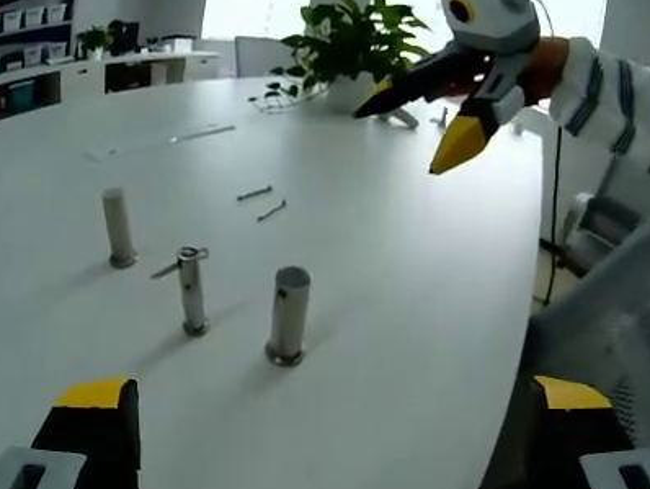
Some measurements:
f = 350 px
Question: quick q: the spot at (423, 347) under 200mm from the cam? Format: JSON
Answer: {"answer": false}

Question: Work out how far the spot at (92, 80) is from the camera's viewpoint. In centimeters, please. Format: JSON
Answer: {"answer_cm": 204.4}

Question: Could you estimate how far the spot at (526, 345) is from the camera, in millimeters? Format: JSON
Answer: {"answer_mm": 280}

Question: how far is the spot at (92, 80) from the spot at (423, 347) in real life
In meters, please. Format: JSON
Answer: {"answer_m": 2.942}

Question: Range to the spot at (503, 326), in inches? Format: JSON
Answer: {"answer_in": 10.7}

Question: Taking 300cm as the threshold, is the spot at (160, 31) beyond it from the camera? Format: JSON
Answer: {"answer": true}

